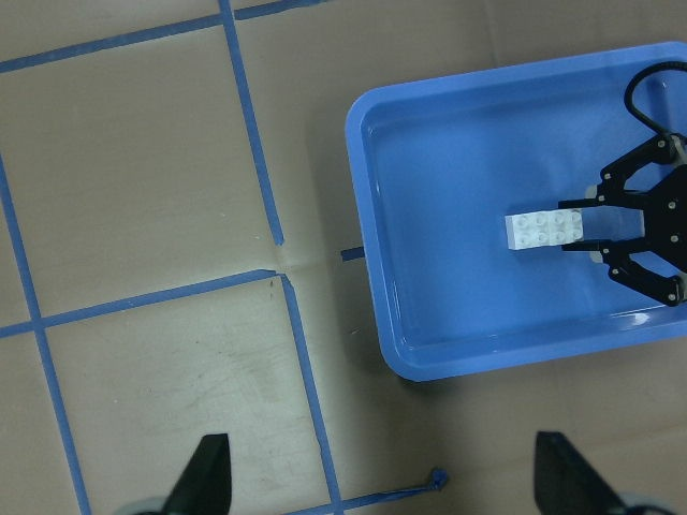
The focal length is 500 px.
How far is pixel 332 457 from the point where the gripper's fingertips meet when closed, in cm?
35.4

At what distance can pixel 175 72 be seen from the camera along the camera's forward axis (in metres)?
0.464

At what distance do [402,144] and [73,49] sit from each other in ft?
1.044

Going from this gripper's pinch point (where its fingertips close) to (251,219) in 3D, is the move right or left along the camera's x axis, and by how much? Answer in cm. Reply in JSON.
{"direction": "left", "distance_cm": 10.2}

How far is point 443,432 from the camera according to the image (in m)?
0.487

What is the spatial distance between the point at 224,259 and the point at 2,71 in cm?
26.9

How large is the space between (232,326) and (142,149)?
187 mm

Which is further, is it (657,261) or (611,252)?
(657,261)

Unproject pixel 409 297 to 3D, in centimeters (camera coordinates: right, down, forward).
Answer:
(6.1, 3.7, 47.8)

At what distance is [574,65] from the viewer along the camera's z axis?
44.1cm

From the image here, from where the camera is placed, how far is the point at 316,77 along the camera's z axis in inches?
18.39

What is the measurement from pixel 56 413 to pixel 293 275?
0.265m

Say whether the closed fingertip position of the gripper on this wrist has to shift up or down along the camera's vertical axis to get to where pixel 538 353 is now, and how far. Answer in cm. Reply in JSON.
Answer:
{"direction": "down", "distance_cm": 2.8}

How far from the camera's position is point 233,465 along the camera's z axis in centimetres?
48.5

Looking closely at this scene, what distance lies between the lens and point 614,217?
18.76 inches

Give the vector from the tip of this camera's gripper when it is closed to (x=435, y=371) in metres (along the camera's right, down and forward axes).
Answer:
(0.068, 0.045, 0.293)

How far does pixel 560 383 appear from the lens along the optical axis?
1.595ft

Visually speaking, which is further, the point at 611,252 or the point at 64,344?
the point at 64,344

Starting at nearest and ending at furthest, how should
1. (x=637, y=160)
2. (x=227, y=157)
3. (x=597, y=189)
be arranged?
(x=637, y=160) → (x=597, y=189) → (x=227, y=157)

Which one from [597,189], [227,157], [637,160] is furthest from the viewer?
[227,157]

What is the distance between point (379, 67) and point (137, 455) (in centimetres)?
43.9

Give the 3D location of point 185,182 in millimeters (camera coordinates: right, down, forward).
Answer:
(-152, -72, 470)

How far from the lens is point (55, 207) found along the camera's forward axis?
46.8 cm

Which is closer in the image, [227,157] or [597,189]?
[597,189]

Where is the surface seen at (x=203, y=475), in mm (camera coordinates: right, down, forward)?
(-34, 52, 119)

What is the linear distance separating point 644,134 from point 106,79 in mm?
510

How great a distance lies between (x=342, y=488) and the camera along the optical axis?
0.488 m
